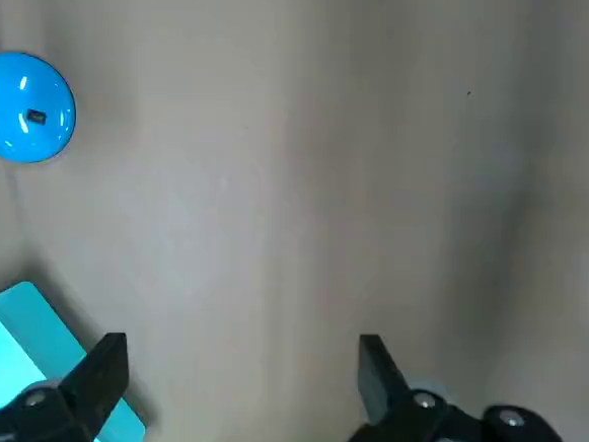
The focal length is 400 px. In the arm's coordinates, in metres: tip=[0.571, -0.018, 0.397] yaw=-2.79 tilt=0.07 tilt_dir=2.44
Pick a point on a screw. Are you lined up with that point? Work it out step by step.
Screw: pixel (509, 417)
Spot straight below the gripper: (255, 195)
Gap right in the picture ≈ 0.062 m
Gap up in the picture ≈ 0.016 m, after correcting for the viewing angle (in raw pixels, the point is below the landing spot)
Picture right, in the arm's axes = (cos(yaw), sin(yaw)) = (cos(-2.79), sin(-2.79)) = (-0.939, -0.344)
Picture up, in the arm's axes = (-sin(yaw), cos(yaw)) = (0.344, -0.939)
Move = gap right · picture right + gap up · picture up = 0.062 · (-0.939, -0.344) + 0.016 · (0.344, -0.939) = (-0.053, -0.036) m
New position = tip + move = (0.571, -0.018) + (-0.053, -0.036) = (0.518, -0.054) m
Length of the move = √((-0.053)² + (-0.036)²) = 0.064 m
Lined up (within 0.02 m)? 0.064 ≥ 0.02, so no
